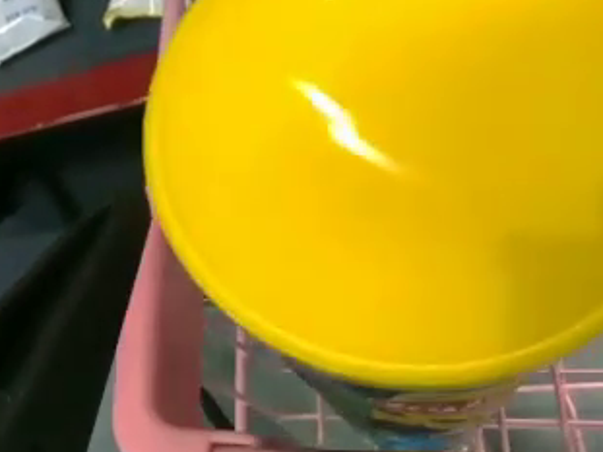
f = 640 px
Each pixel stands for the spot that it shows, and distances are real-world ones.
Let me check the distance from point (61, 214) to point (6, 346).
38.1 in
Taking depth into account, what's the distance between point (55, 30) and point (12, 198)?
22.3 in
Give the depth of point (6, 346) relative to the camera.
3.6 in
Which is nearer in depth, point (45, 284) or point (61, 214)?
Point (45, 284)
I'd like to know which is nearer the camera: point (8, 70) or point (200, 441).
Point (200, 441)
